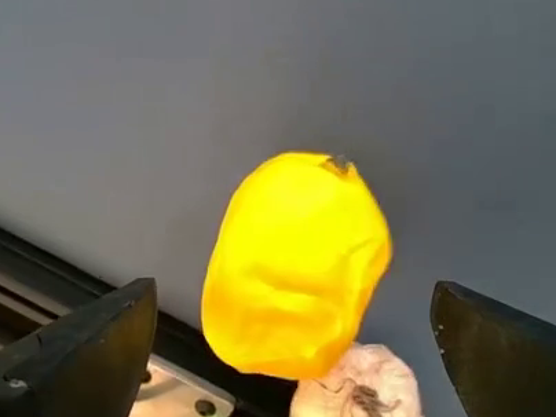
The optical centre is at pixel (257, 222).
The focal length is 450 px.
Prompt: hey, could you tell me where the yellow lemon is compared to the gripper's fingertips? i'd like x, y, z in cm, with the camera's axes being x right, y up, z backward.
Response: (0.1, 1.0, -0.1)

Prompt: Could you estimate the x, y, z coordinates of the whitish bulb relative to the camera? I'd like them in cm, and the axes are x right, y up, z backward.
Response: (3.1, -5.8, -13.9)

